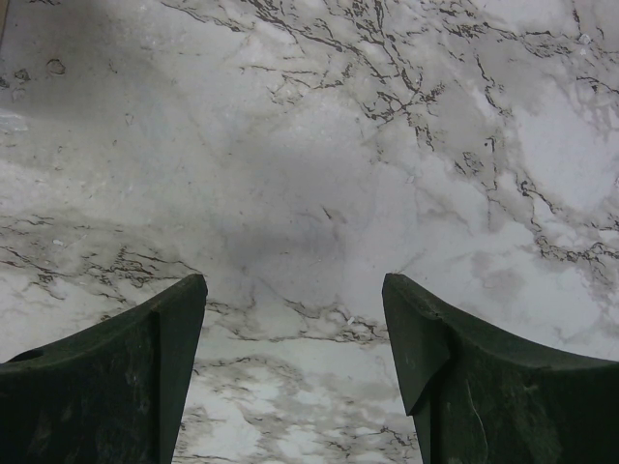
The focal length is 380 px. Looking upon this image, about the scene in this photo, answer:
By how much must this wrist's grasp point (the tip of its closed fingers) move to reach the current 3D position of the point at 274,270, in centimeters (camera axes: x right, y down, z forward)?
(-1.1, -0.1, 3.5)

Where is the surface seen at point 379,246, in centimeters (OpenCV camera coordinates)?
(3.4, 0.6, 19.1)

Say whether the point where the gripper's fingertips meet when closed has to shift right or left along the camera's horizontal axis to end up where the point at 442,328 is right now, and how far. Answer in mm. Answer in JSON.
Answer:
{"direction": "right", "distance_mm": 38}

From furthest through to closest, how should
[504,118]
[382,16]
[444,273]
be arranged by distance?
[444,273] > [504,118] > [382,16]

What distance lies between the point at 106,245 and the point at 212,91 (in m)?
0.080

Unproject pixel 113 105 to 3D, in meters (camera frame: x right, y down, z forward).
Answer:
(-0.076, -0.049, 0.145)

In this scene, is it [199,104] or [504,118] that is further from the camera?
[504,118]

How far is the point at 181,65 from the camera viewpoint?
145mm

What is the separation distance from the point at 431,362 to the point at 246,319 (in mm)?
115

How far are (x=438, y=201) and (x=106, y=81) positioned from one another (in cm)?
15.4

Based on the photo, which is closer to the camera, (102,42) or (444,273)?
(102,42)

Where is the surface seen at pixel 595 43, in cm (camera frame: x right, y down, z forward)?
(13.3, -8.9, 17.7)

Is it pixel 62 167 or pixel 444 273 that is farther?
pixel 444 273

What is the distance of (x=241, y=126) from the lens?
0.158 m

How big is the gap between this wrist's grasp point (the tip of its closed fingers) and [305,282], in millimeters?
42

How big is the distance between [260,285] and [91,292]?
76 mm

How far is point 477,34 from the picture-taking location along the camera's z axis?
164 millimetres

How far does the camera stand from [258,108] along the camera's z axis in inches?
6.16

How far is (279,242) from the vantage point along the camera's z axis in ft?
0.589

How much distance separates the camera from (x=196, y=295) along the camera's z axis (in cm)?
13.7

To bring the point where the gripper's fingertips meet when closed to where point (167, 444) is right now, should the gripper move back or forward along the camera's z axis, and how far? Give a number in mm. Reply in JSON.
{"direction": "back", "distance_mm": 44}

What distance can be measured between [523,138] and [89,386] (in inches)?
7.94

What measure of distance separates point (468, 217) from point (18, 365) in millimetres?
189

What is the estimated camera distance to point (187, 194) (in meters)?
0.163

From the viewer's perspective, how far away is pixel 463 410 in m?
0.077

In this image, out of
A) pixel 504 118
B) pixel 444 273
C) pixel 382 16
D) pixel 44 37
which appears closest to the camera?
pixel 44 37

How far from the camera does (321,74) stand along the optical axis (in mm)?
157
